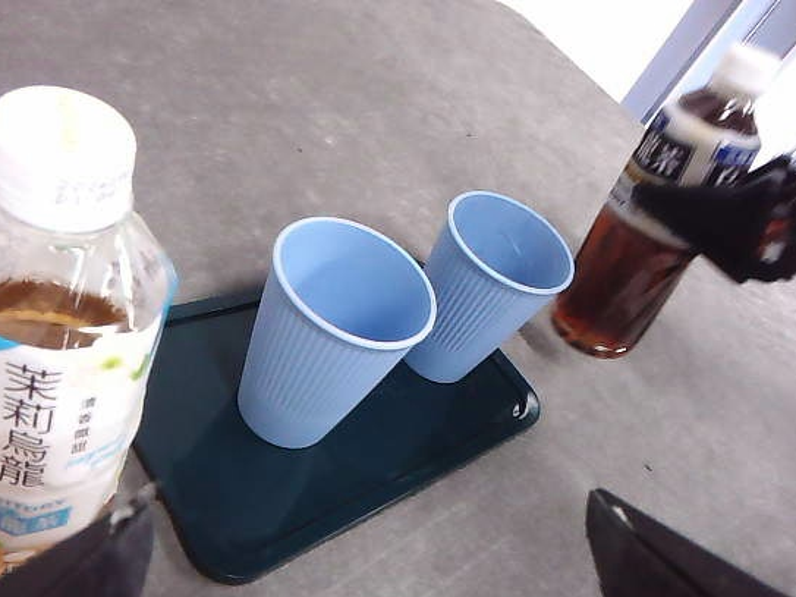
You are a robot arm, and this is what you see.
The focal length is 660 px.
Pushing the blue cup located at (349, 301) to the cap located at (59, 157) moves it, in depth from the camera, closer
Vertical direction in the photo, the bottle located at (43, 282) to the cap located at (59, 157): up.
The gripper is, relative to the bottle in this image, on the right.
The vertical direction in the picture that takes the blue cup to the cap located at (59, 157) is up.
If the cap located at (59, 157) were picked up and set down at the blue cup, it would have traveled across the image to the right.
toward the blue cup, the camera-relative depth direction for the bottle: farther
